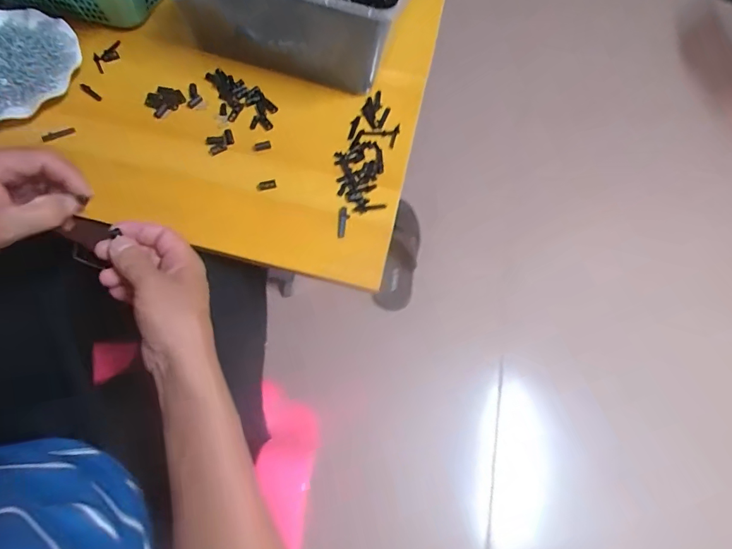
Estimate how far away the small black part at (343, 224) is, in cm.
48.6
